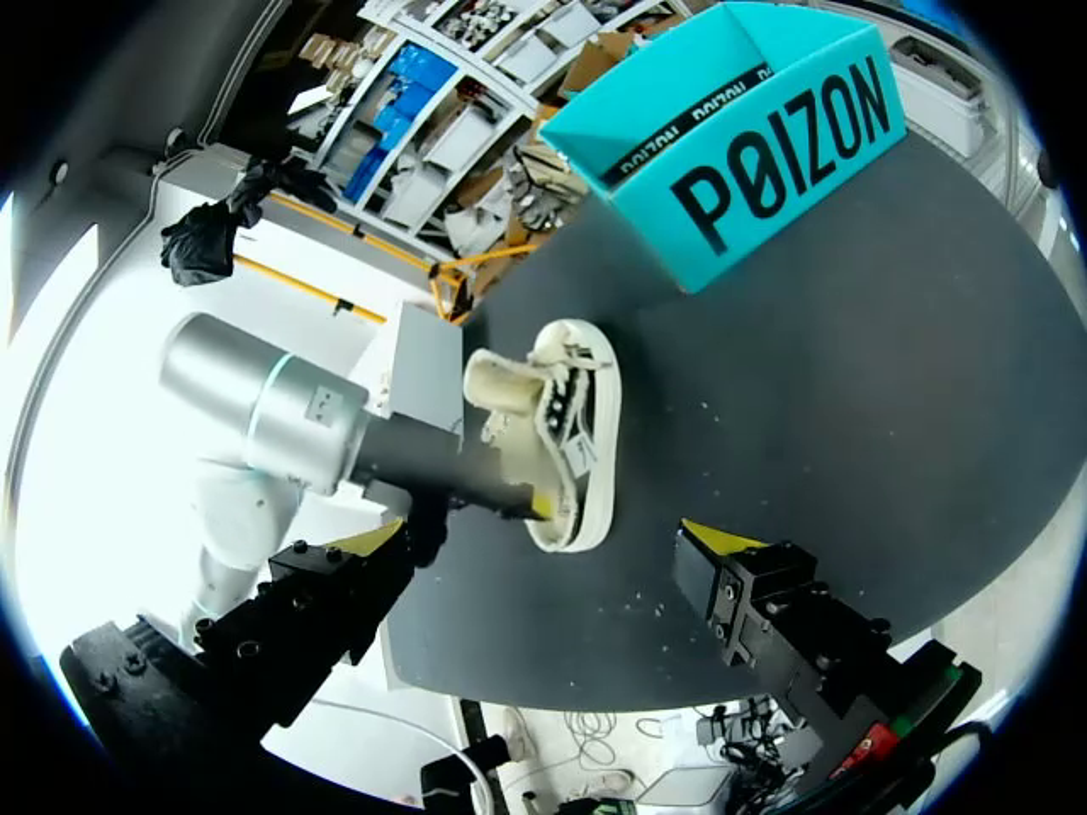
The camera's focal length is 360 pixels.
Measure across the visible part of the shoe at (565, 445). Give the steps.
Real span ≈ 20.6 cm
Opposite edges: (531, 352), (601, 540)
Apparent span = √((601 − 531)² + (540 − 352)²) = 201 px
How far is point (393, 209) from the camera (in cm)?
192.8
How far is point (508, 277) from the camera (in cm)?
63.7
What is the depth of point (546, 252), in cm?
57.4
